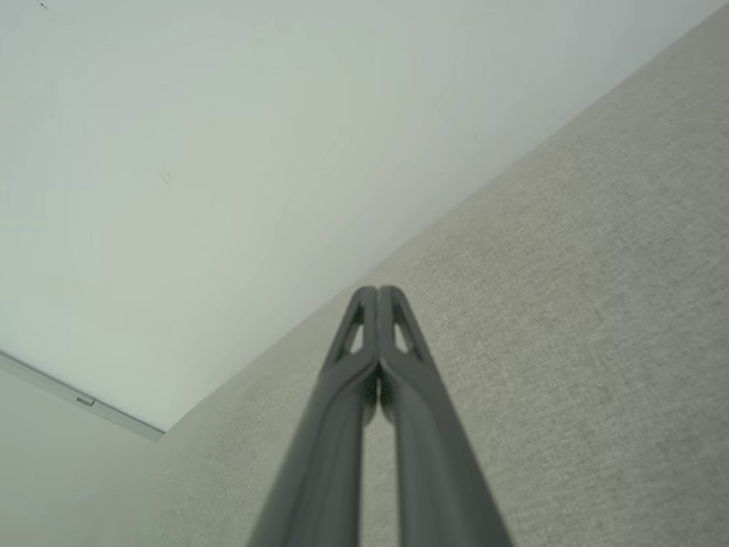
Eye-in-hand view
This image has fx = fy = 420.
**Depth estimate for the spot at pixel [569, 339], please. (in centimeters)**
Around 22 cm.

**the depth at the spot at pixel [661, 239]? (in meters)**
Around 0.22 m.

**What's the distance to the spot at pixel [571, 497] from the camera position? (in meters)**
Around 0.18 m.

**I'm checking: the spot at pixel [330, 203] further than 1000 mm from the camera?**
No.

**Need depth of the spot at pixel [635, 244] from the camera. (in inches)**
Around 9 in.

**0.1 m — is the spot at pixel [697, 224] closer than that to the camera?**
No.

